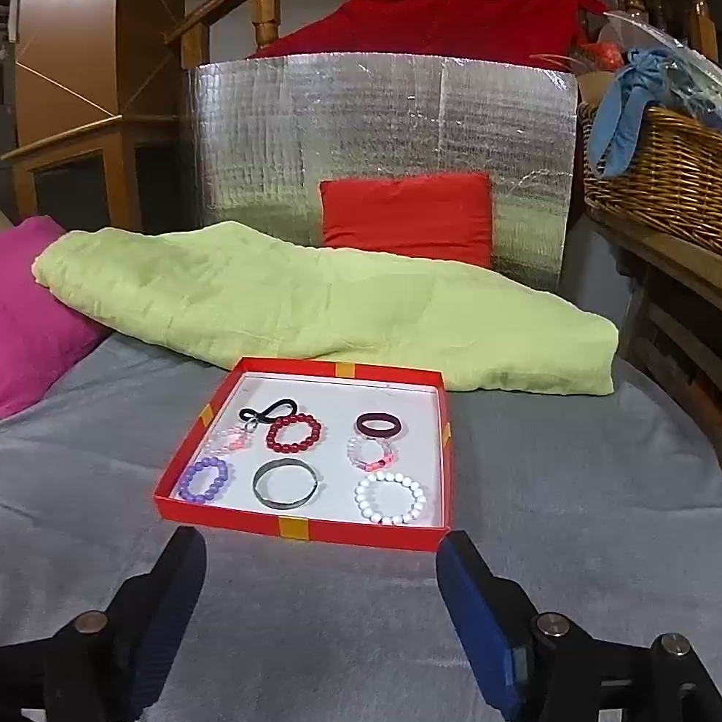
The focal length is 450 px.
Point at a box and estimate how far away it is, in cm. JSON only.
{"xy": [328, 391], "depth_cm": 56.7}
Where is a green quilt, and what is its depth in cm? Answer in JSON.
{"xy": [226, 292], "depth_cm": 62.8}
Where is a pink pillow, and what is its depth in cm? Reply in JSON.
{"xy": [4, 332], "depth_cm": 57.1}
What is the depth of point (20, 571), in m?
0.335
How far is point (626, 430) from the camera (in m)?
0.492
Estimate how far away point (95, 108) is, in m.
0.806
